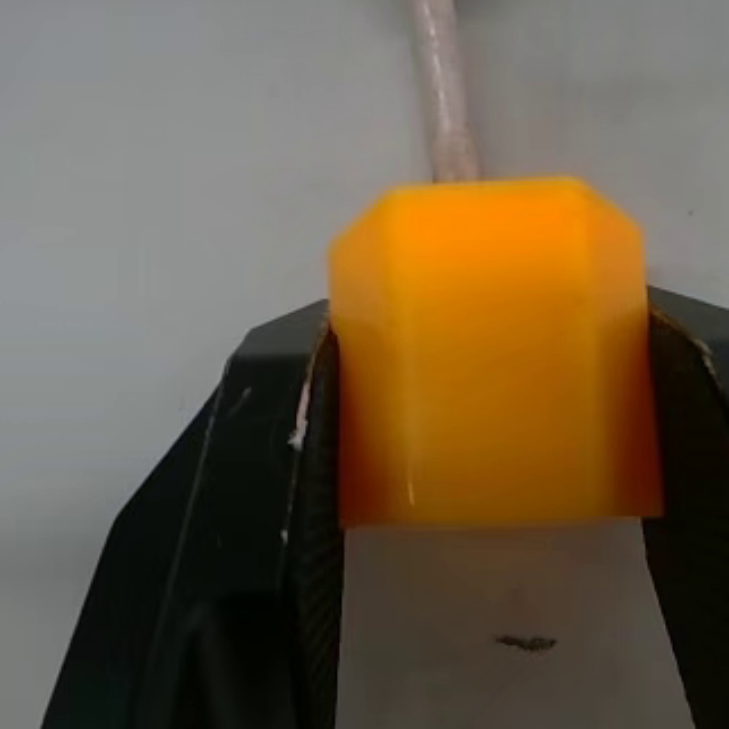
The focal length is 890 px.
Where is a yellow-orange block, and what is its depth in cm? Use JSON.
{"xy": [490, 302], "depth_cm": 7.8}
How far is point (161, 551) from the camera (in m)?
0.06
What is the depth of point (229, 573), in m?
0.06
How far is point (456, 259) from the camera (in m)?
0.08
